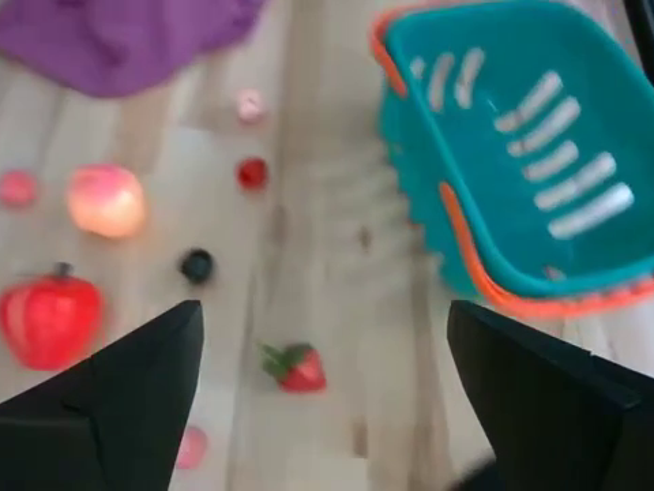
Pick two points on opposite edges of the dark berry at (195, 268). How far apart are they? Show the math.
True size ~ 2.3 cm
Edges: (186, 278), (210, 254)
Size in pixels = sqrt((210 - 186)**2 + (278 - 254)**2) = 34 px
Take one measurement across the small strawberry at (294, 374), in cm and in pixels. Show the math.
True size ~ 2.9 cm
Edges: (293, 344), (295, 392)
Size in pixels = sqrt((295 - 293)**2 + (392 - 344)**2) = 48 px
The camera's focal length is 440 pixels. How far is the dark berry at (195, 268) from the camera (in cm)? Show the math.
Distance = focal length * true size / size in pixels = 440 * 2.3 / 34 = 29.8 cm
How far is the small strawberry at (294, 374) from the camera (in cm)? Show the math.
Distance = focal length * true size / size in pixels = 440 * 2.9 / 48 = 26.6 cm
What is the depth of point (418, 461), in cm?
28.6
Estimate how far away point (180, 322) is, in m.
0.091
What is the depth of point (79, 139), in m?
0.361
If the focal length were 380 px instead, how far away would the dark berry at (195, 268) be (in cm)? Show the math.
Distance = focal length * true size / size in pixels = 380 * 2.3 / 34 = 25.7 cm
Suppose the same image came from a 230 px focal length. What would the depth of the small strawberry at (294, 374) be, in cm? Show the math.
Distance = focal length * true size / size in pixels = 230 * 2.9 / 48 = 13.9 cm
